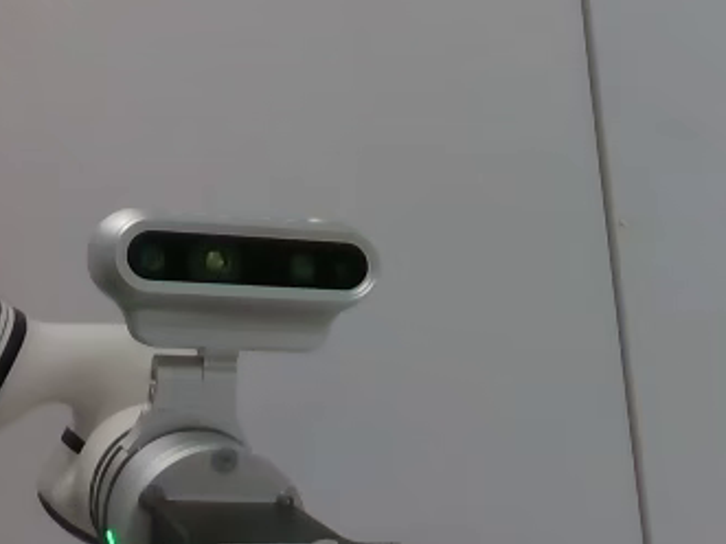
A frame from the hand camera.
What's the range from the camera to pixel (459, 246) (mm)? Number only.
829

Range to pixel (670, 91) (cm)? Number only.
85.2

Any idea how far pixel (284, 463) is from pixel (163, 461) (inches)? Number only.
11.2

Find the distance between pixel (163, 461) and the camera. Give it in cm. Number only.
52.9

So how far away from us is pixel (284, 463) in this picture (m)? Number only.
0.808

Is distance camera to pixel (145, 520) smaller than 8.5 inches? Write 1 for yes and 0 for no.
0

